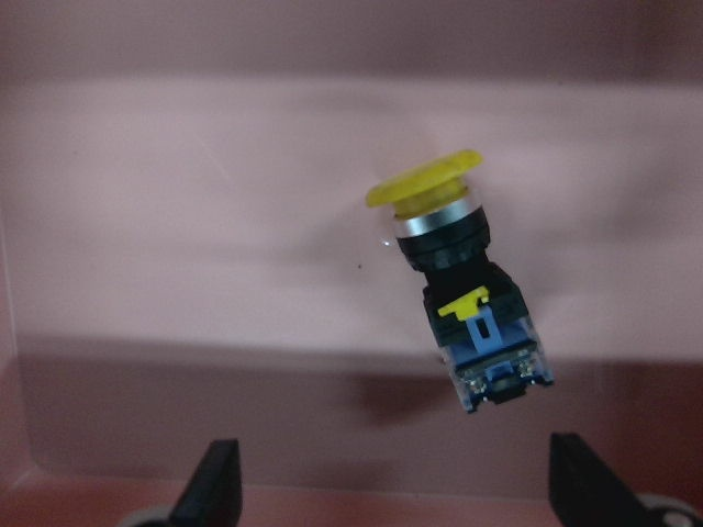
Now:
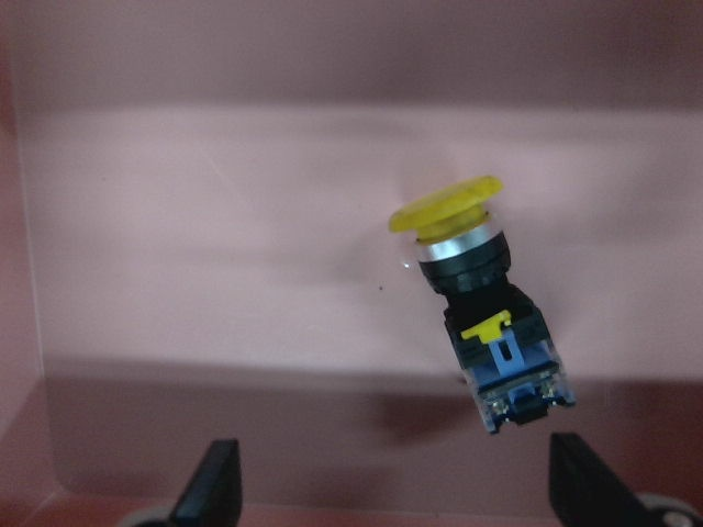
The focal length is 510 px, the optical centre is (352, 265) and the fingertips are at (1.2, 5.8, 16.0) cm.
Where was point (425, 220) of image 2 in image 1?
[402, 193]
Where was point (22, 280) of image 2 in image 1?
out of view
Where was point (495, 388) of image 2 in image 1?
[473, 366]
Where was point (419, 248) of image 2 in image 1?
[396, 224]
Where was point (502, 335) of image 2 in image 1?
[479, 312]
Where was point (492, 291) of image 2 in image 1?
[470, 267]
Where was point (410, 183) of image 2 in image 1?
[390, 159]
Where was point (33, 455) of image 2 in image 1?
[7, 433]
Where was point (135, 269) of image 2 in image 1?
[113, 251]
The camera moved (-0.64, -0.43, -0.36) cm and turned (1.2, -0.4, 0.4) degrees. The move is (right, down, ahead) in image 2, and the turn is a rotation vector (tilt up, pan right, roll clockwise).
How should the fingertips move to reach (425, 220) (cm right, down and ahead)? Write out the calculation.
Match in image 1: (402, 193)
Lens distortion: small
Corrected for the turn = (402, 193) rotated by (-1.2, 0.4, -0.4) degrees = (405, 203)
Disparity in x = 405 - 425 = -20 px
Pixels from centre = 405 - 352 = 53 px
Depth = (focal length * move right - pixels from centre * move ahead) / disparity = (510 * (-0.64) - 53 * (-0.36)) / (-20) = (-326.4 - (-19.08)) / (-20) = -307.32 / (-20) = 15.4 cm
Right of the camera = (x - centre x) * depth / focal length = (425 - 352) * 15.4 / 510 = 2.2 cm
Down from the camera = (y - centre y) * depth / focal length = (220 - 265) * 15.4 / 510 = -1.4 cm
From the fingertips = (right, down, depth) - fingertips = (2.2, -1.4, 15.4) - (1.2, 5.8, 16.0) = (1.0, -7.2, -0.6) cm
Is that point where the fingertips would close? no
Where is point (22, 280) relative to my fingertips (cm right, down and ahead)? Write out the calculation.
Match in image 1: out of view, so can't triangulate
Depth ~ 19.9 cm
Right of the camera = (x - centre x) * depth / focal length = (22 - 352) * 19.9 / 510 = -12.9 cm
Down from the camera = (y - centre y) * depth / focal length = (280 - 265) * 19.9 / 510 = 0.6 cm
From the fingertips = (right, down, depth) - fingertips = (-12.9, 0.6, 19.9) - (1.2, 5.8, 16.0) = (-14.1, -5.2, 3.9) cm
Is that point where the fingertips would close? no
